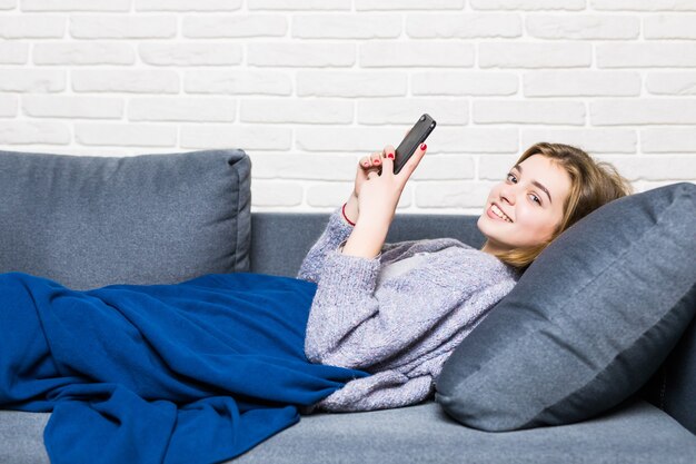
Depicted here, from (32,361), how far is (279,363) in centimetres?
40

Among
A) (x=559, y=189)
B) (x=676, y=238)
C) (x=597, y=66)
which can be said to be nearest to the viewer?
(x=676, y=238)

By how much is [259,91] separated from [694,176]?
1228mm

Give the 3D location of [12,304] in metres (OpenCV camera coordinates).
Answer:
(-0.56, 0.12, 1.27)

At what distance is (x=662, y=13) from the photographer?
2096 mm

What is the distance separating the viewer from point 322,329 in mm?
1337

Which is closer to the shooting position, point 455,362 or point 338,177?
point 455,362

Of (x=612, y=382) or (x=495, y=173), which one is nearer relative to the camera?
(x=612, y=382)

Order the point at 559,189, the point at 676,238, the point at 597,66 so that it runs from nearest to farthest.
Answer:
the point at 676,238 → the point at 559,189 → the point at 597,66

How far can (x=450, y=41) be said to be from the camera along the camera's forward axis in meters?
2.11

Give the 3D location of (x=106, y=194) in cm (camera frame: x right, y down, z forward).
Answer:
(-56, -9, 179)

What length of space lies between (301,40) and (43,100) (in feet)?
2.49

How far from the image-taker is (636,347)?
114 cm

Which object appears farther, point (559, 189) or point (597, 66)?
point (597, 66)

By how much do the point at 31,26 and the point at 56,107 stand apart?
24cm

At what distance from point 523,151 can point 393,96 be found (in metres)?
0.39

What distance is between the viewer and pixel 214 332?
1.38 metres

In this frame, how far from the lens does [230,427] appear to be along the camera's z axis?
115 centimetres

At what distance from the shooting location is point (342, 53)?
2123mm

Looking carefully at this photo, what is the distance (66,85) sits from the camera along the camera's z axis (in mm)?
2182

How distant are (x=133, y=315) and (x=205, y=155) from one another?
0.63 m

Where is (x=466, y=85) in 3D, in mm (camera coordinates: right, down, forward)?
(327, -405, 2109)

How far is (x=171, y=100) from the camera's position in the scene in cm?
216
